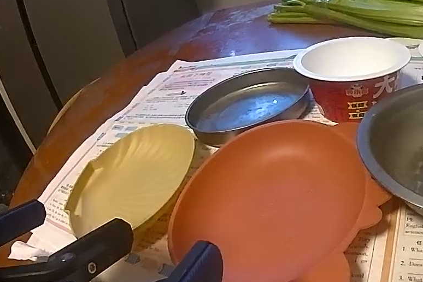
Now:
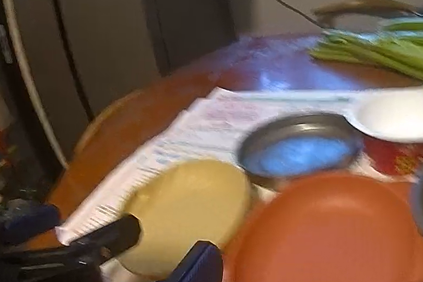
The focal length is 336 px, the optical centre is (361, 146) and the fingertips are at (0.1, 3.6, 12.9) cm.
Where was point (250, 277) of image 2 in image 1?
[189, 236]
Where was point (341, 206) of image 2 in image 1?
[284, 155]
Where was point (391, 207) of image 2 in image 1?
[337, 151]
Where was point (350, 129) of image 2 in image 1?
[300, 80]
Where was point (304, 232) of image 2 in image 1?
[249, 185]
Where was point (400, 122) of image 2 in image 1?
[346, 63]
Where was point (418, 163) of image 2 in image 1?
[369, 106]
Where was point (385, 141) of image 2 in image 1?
[331, 83]
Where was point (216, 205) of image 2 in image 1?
[165, 169]
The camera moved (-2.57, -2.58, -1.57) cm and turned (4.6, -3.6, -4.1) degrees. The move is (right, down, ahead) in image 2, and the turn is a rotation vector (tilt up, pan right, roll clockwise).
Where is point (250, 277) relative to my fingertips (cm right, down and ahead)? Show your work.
Same point in image 1: (189, 236)
Lens distortion: too large to triangulate
Estimated depth ≈ 22.2 cm
Right of the camera ≈ -8.0 cm
Down from the camera ≈ 9.6 cm
Offset = (right, down, depth) - fingertips = (-8.0, 9.6, 22.2) - (0.1, 3.6, 12.9) = (-8.1, 6.0, 9.3) cm
Is that point where the fingertips would close? no
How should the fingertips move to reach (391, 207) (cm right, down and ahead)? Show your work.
Same point in image 1: (337, 151)
Lens distortion: small
Without the rotation = (337, 151) rotated by (-4.6, 3.6, 4.1) degrees = (357, 177)
Disparity in x = 357 - 391 = -34 px
Pixels from centre = 357 - 361 = -4 px
Depth = (focal length · move right - pixels from centre · move ahead) / disparity = (336 · (-2.57) - (-4) · (-1.57)) / (-34) = (-863.52 - 6.28) / (-34) = -869.8 / (-34) = 25.6 cm
Right of the camera = (x - centre x) · depth / focal length = (391 - 361) · 25.6 / 336 = 2.3 cm
Down from the camera = (y - centre y) · depth / focal length = (207 - 146) · 25.6 / 336 = 4.6 cm
Offset = (right, down, depth) - fingertips = (2.3, 4.6, 25.6) - (0.1, 3.6, 12.9) = (2.2, 1.0, 12.7) cm
Is that point where the fingertips would close? no
